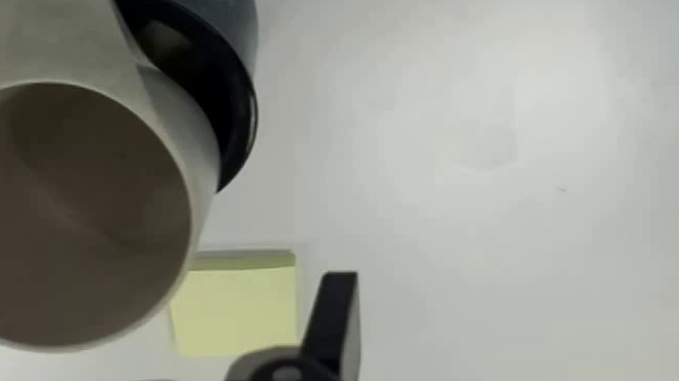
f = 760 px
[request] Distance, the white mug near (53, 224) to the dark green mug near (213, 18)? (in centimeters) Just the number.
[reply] 10.1
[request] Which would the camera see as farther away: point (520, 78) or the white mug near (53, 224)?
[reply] point (520, 78)
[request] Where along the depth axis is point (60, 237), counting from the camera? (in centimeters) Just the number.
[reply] 30.2
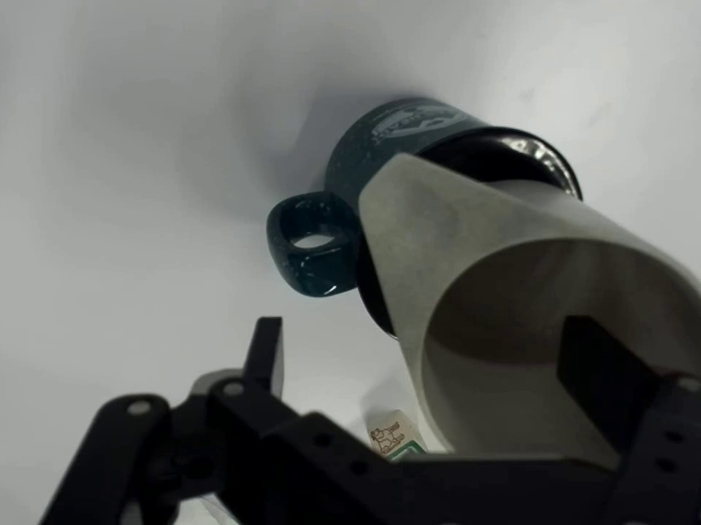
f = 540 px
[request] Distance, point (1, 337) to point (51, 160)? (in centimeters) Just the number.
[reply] 11.2
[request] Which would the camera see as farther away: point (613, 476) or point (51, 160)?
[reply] point (51, 160)
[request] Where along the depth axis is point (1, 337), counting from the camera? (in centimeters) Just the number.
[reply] 29.4
